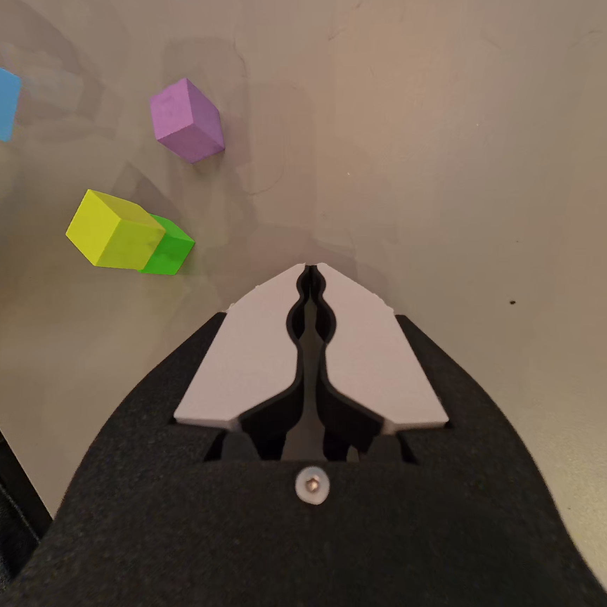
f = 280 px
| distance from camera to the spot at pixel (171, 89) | 14.2 centimetres |
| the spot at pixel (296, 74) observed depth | 14.5 centimetres |
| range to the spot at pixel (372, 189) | 13.4 centimetres |
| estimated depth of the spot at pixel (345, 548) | 4.4 centimetres |
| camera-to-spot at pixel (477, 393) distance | 7.0 centimetres |
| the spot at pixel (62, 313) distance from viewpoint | 21.3 centimetres |
